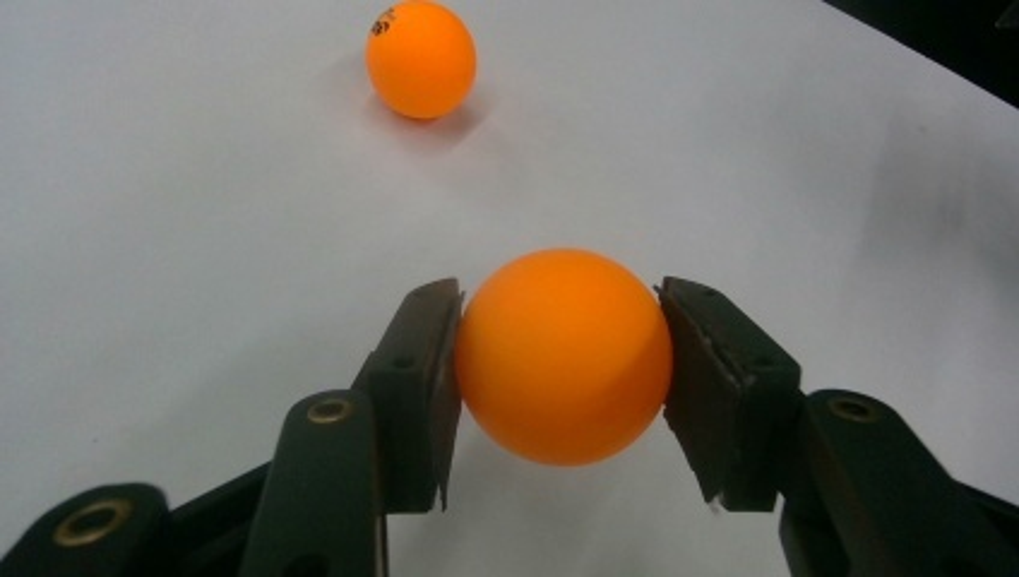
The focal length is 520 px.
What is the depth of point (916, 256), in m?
0.233
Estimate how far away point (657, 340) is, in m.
0.083
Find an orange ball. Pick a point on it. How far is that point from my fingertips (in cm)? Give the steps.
Where the fingertips would meet: at (554, 323), depth ≈ 11.4 cm
Orange ball: at (563, 342), depth ≈ 7.5 cm
Forward = object depth - fingertip depth = 7.5 - 11.4 = -3.9 cm
Right of the fingertips ≈ -0.2 cm
Down from the fingertips ≈ 0.0 cm
Straight-line distance = √(forward² + right² + down²) = √((-3.9)² + (-0.2)² + 0.0²) = 3.9 cm
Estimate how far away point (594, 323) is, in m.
0.076
